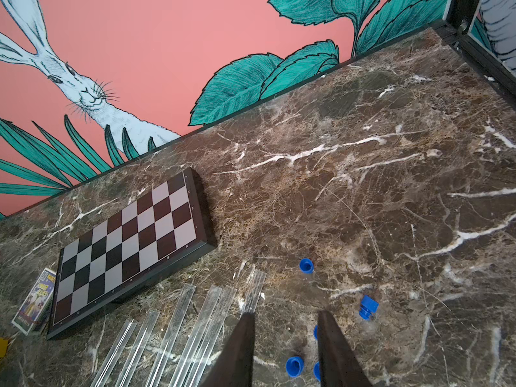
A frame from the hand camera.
Q1. Which is closest to the pincers, the chessboard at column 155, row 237 or the blue stopper at column 295, row 363?
A1. blue stopper

